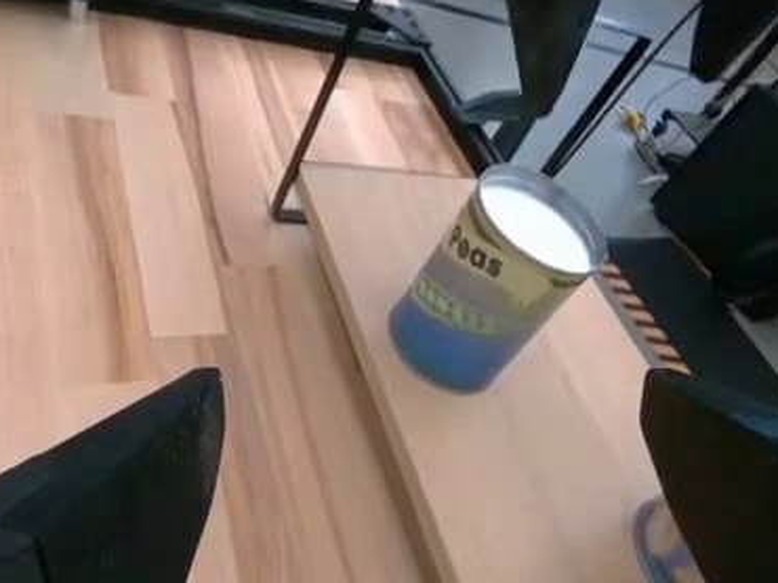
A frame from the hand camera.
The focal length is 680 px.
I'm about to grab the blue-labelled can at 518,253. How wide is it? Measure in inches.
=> Approximately 2.4 in.
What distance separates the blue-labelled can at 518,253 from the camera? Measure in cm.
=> The depth is 28.8 cm.
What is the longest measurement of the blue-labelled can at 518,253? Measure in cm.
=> Somewhere around 11.5 cm.
